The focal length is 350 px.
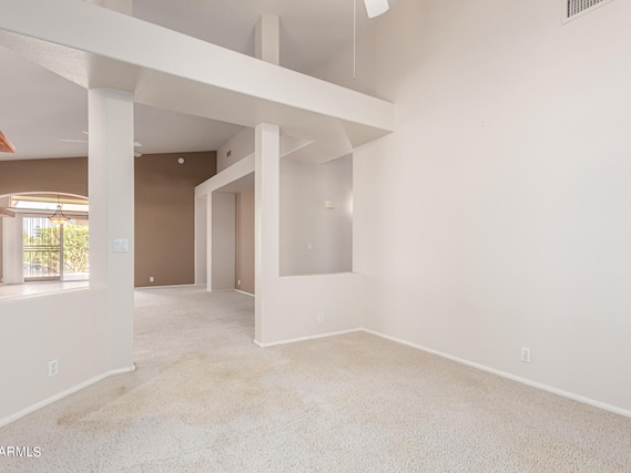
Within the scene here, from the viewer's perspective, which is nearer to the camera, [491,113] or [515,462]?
[515,462]

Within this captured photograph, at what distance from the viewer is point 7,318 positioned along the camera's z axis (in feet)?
7.37

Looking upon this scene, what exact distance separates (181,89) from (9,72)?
243 cm

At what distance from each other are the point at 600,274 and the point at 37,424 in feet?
12.8

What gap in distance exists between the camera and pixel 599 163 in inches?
96.9

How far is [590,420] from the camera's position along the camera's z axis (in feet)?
7.42

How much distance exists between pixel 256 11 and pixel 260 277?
3029 mm

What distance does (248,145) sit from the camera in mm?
7657

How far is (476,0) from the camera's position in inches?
130

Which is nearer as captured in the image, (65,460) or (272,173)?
(65,460)

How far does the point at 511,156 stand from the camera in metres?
3.00

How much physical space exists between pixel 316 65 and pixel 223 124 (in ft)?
9.05

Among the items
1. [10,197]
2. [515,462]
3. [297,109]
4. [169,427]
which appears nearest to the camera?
[515,462]

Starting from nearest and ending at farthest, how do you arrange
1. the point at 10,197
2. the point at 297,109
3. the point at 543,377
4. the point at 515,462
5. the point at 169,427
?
the point at 515,462
the point at 169,427
the point at 543,377
the point at 297,109
the point at 10,197

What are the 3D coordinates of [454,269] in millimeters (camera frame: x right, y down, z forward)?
(1389, 333, 3477)

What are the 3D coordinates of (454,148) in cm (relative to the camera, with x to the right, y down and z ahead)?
(139, -88, 348)

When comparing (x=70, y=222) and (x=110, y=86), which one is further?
(x=70, y=222)

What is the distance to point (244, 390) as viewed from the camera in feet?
8.93

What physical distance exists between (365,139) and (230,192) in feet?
16.3

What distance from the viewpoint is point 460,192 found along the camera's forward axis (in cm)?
342

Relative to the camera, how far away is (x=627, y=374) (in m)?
2.33

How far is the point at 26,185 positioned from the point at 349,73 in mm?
7936

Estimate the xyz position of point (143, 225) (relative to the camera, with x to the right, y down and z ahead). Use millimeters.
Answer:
(-4402, -284, 8958)
